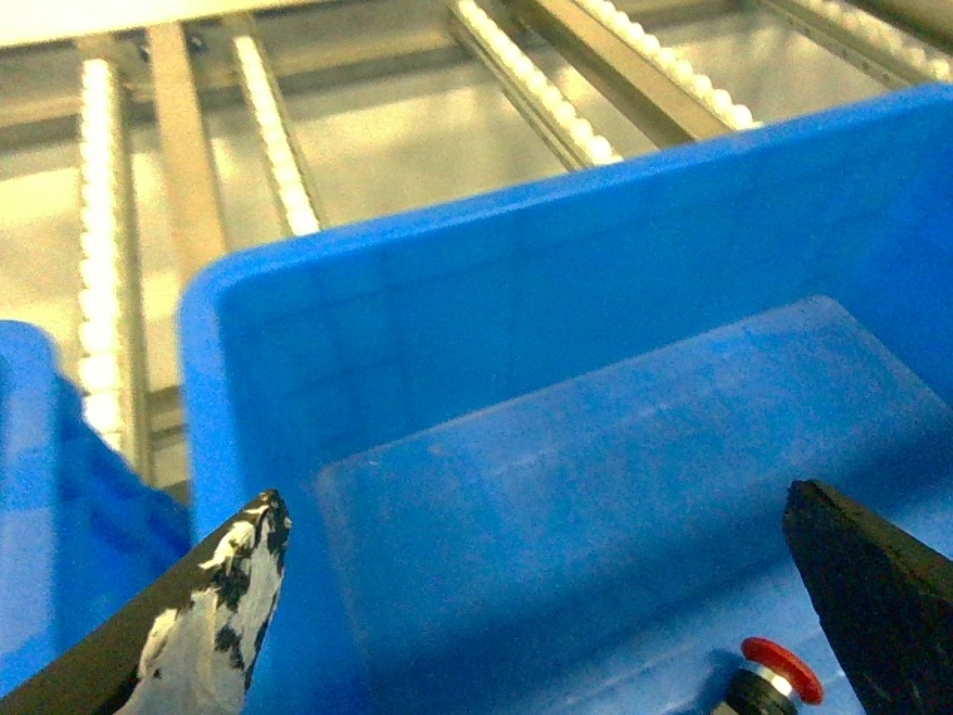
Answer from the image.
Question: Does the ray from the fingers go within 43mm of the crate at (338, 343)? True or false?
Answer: false

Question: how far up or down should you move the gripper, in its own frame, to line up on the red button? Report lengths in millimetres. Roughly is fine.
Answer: down 184

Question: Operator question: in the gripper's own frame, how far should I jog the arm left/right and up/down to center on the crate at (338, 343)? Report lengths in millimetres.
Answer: left 79, down 60

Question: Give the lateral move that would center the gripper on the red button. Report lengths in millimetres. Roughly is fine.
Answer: right 118

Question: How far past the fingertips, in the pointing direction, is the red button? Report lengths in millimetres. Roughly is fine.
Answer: 102

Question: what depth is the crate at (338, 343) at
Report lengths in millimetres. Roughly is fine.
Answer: 282

